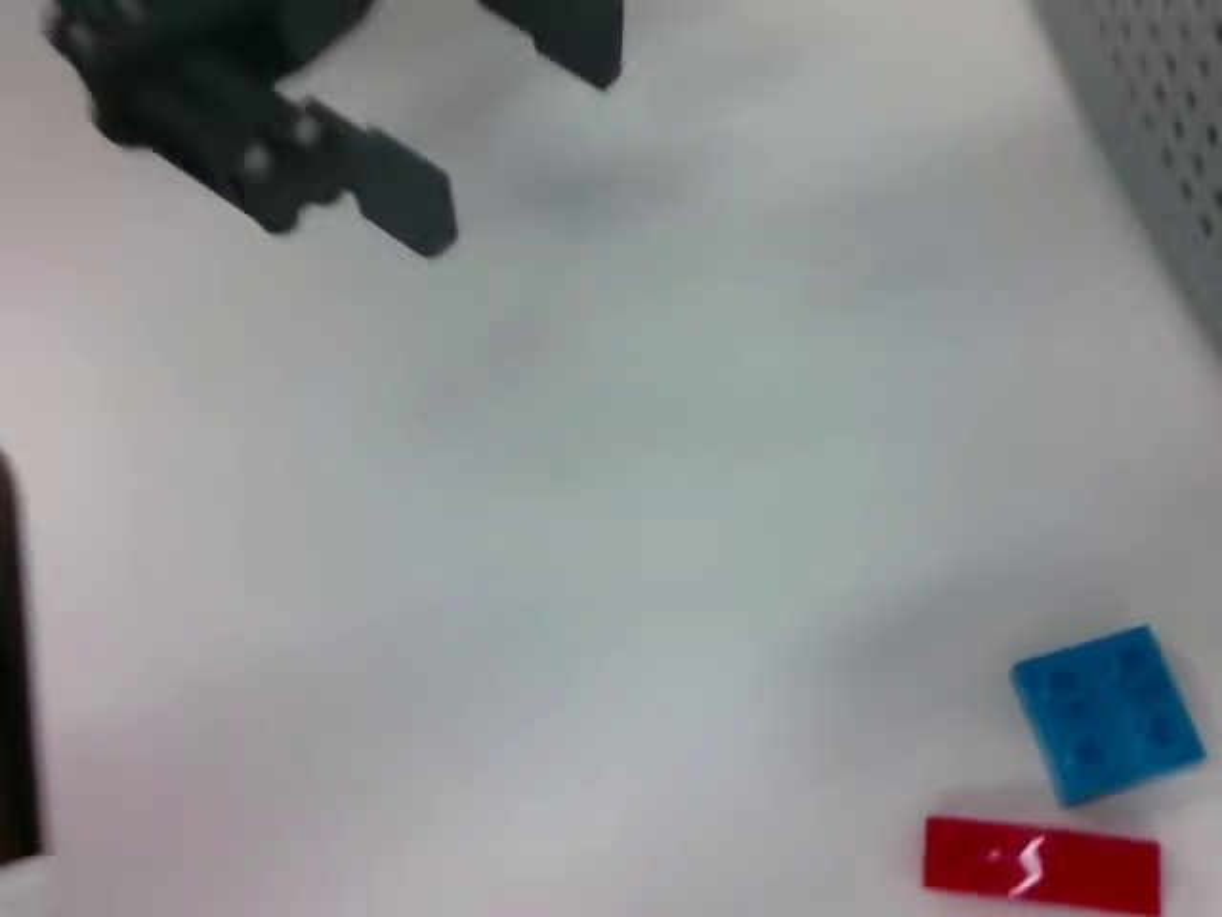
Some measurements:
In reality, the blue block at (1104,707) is 1.3 in wide.
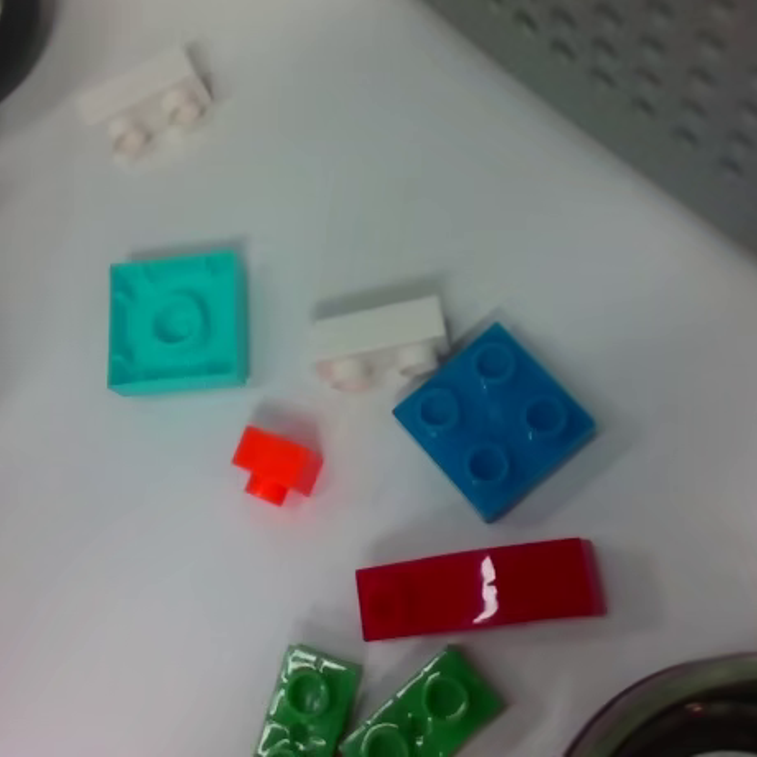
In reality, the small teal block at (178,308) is 1.3 in wide.
